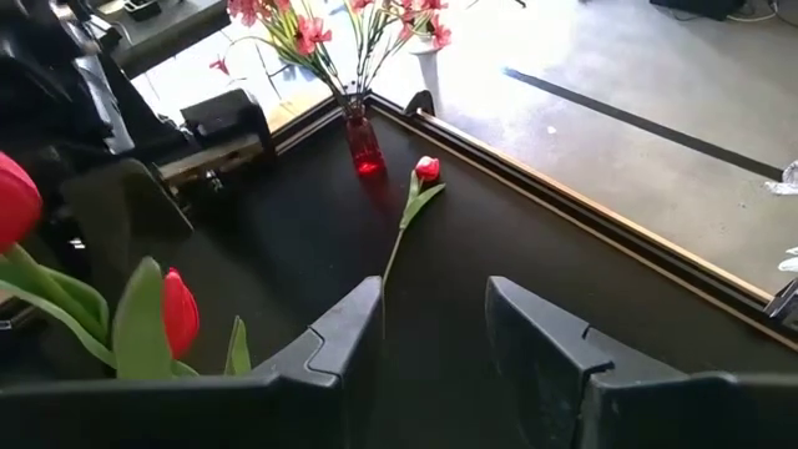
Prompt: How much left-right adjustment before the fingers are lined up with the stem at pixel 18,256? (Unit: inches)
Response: 5.9 inches left

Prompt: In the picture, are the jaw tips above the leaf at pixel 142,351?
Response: yes

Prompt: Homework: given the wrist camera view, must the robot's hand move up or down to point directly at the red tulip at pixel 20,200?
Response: up

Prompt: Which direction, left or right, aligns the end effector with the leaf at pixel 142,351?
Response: left

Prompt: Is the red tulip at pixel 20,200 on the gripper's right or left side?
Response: left

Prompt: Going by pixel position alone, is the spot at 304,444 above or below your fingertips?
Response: below

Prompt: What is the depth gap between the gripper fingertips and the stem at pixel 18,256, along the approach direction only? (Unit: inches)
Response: 1.3 inches

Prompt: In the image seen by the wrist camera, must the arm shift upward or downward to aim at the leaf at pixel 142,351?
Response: down

